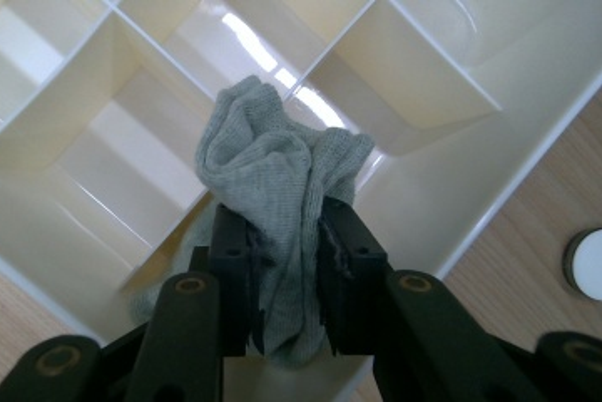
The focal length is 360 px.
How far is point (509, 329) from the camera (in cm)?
17.8
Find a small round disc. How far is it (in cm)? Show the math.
Location: (586, 265)
Opposite edges: (582, 231), (582, 293)
Apparent size = 293 - 231 = 62 px
True size ~ 3.0 cm
Depth = focal length * true size / apparent size = 360 * 3.0 / 62 = 17.4 cm
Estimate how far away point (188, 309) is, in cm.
6.2
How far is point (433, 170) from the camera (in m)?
0.133
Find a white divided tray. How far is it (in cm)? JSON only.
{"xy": [52, 243], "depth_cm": 11.2}
